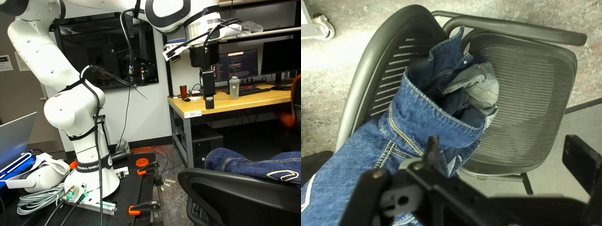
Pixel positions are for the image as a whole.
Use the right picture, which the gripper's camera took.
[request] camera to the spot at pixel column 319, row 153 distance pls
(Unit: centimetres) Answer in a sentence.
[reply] The spot at pixel column 319, row 153 has a depth from the camera of 134.0 centimetres.
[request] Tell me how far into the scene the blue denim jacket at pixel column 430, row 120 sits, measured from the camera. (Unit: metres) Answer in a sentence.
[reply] Measured from the camera, the blue denim jacket at pixel column 430, row 120 is 0.284 metres away.
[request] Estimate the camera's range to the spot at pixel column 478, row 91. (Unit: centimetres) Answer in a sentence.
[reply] The spot at pixel column 478, row 91 appears at a camera distance of 61.4 centimetres.
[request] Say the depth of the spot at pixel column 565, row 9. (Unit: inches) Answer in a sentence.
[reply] The z-distance from the camera to the spot at pixel column 565, row 9 is 44.6 inches.
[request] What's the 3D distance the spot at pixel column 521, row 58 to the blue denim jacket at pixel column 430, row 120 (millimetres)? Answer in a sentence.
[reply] A string stretched from the spot at pixel column 521, row 58 to the blue denim jacket at pixel column 430, row 120 would measure 586 millimetres.
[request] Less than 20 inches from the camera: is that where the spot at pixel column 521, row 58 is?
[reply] nope
